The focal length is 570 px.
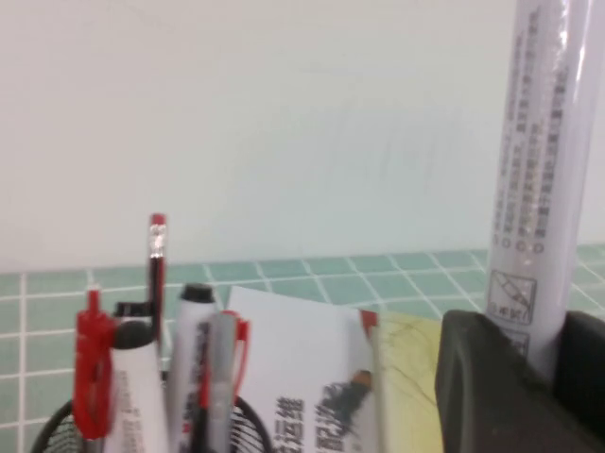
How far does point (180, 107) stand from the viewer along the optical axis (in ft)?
1.50

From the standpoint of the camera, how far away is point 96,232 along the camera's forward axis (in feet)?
1.61

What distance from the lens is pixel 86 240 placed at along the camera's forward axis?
0.49m

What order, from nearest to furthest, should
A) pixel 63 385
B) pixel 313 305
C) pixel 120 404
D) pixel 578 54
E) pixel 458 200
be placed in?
pixel 578 54
pixel 120 404
pixel 63 385
pixel 313 305
pixel 458 200

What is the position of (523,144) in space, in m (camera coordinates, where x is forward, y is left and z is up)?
(0.109, -0.043, 0.017)

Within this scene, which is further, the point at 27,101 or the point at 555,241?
the point at 27,101

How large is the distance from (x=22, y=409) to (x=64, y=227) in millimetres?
170

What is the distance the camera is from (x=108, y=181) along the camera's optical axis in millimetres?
472

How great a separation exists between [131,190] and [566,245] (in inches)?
16.53

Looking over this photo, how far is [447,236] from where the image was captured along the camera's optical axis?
0.65 m

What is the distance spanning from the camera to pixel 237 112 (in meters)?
0.48

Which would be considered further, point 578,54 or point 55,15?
point 55,15

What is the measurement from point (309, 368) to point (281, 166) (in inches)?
7.37

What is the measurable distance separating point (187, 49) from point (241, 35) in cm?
4.3

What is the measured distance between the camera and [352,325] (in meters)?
0.49

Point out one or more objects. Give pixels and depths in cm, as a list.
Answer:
- pen (542, 169): 10.8 cm

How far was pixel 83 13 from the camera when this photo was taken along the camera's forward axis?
40.0 cm

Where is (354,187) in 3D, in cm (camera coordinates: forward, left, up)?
(56.5, -5.7, 4.6)
